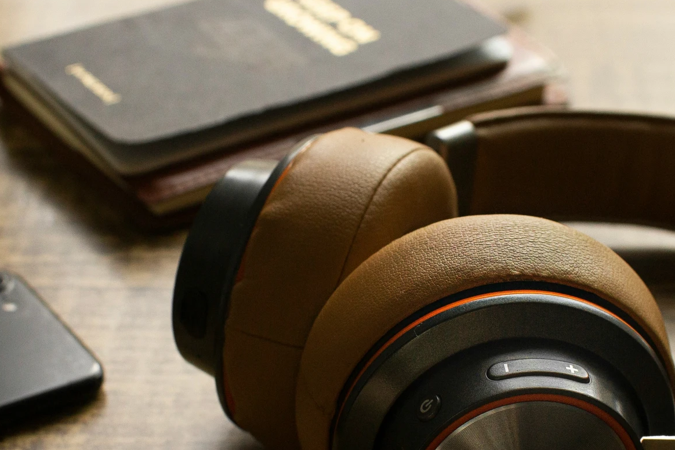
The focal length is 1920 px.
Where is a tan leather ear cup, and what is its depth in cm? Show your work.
Pixel: (443, 278)
Opposite edges: (301, 364), (603, 245)
Apparent size = √((603 − 301)² + (364 − 245)²) = 325 px
Actual size ≈ 7.1 cm
Depth = focal length × actual size ÷ apparent size = 1920 × 7.1 ÷ 325 = 41.9 cm
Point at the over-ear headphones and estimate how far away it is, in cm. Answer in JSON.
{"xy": [546, 334], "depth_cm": 40.5}
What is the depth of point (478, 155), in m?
0.525
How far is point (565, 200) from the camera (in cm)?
54.5
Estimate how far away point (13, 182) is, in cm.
59.8
